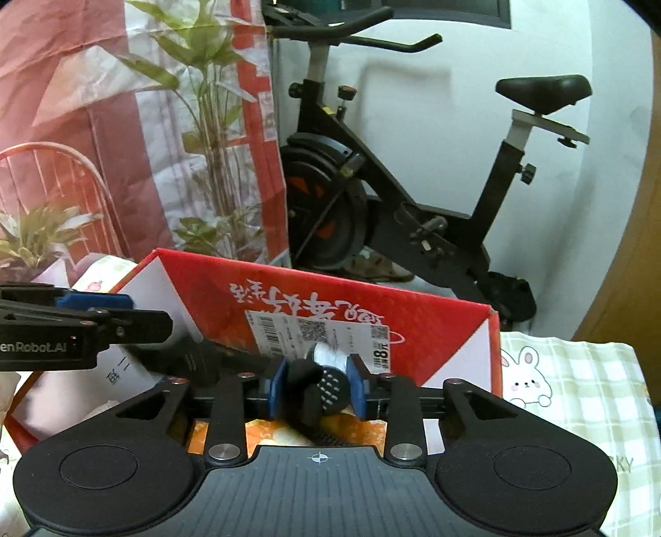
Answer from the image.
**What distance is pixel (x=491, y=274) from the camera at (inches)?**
41.0 inches

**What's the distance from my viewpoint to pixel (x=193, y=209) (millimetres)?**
710 millimetres

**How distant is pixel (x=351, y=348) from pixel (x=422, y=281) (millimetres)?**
1002 millimetres

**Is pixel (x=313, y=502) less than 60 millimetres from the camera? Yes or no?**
yes

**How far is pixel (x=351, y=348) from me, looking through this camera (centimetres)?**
25.5 centimetres

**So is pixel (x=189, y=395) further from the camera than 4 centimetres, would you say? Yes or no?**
yes

